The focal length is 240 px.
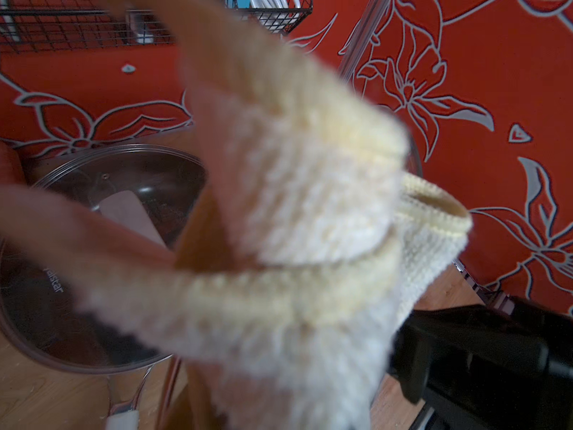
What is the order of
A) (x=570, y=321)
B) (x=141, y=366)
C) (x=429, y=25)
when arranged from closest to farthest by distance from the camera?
1. (x=570, y=321)
2. (x=141, y=366)
3. (x=429, y=25)

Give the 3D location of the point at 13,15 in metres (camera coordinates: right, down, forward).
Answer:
(-0.334, -0.228, 0.300)

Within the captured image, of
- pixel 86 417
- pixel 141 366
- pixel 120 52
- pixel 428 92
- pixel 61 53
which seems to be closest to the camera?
pixel 141 366

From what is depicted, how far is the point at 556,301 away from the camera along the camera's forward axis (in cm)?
53.7

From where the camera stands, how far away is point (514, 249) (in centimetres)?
56.6

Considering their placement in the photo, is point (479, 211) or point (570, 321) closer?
point (570, 321)

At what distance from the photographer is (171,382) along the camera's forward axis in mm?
84

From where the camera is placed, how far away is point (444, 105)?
1.877ft

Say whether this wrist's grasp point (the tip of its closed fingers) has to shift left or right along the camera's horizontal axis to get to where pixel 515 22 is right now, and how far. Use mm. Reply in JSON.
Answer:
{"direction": "right", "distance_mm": 422}

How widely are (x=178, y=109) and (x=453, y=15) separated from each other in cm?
62.9

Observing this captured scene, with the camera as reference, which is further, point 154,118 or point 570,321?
point 154,118

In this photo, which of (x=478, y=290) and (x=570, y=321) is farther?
(x=478, y=290)

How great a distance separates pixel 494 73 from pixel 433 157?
0.211 m

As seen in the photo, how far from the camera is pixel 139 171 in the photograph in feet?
1.389

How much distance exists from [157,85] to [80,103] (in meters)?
0.128

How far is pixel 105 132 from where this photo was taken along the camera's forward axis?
0.488m

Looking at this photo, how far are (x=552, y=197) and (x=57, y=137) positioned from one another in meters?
0.974

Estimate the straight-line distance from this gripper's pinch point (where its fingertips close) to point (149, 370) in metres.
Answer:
0.364

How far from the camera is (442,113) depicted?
582 mm

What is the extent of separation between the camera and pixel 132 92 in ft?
1.503

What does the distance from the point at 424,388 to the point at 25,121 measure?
60.3 cm

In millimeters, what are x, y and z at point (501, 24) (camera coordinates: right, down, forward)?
(414, -343, 437)

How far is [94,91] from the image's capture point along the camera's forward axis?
16.59 inches

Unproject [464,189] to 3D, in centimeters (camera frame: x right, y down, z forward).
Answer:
(46.6, -6.2, 61.0)

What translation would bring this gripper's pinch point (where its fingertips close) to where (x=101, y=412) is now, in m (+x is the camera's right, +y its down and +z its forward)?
(-0.248, 0.198, 0.238)

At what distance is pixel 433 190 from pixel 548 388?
14.3 cm

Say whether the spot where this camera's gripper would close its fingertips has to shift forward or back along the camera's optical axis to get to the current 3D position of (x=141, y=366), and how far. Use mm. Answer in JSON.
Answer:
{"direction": "forward", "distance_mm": 198}
